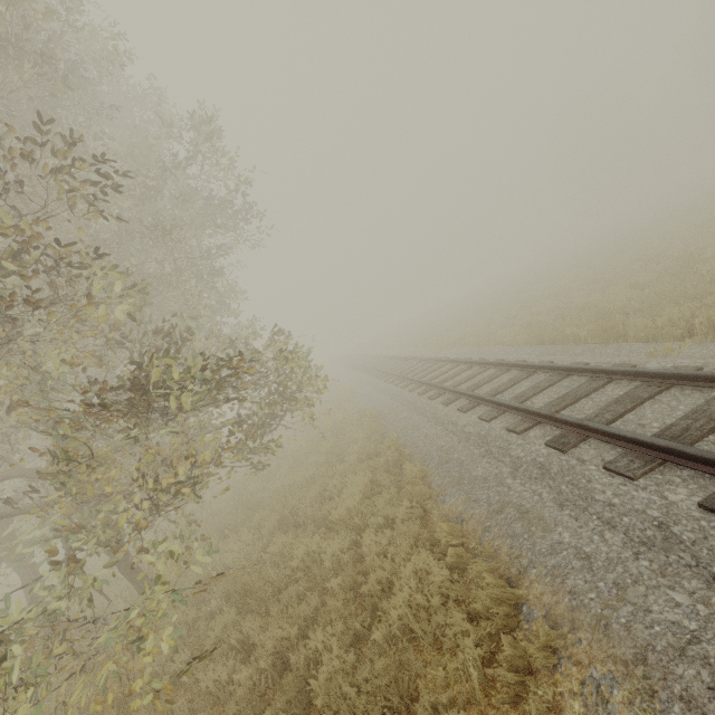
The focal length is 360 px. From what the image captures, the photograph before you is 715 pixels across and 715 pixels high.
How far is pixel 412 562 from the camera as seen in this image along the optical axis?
193 inches

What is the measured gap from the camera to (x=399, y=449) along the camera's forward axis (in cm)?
838

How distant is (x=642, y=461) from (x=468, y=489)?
7.60ft

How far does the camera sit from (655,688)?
2426 mm

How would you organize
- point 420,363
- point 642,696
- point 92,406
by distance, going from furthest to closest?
point 420,363
point 92,406
point 642,696

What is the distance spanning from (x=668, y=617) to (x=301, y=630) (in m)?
4.23

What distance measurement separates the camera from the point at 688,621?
2635mm

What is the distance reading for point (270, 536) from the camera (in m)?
8.05

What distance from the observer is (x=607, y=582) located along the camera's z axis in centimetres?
319

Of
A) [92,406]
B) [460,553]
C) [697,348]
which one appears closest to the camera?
[92,406]

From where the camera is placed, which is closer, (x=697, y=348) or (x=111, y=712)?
(x=111, y=712)

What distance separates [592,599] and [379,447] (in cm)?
710

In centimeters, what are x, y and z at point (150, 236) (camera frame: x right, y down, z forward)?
(-468, -274, 807)

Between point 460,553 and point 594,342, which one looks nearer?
point 460,553

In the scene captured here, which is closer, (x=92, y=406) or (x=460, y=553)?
(x=92, y=406)

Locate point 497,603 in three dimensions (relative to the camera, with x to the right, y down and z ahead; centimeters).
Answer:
(144, 254, 368)

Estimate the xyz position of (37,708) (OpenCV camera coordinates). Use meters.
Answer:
(-2.44, 2.68, 2.73)

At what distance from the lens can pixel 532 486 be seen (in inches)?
193

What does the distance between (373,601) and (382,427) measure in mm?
6069

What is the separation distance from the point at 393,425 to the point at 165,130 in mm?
9835

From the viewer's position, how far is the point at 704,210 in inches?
773
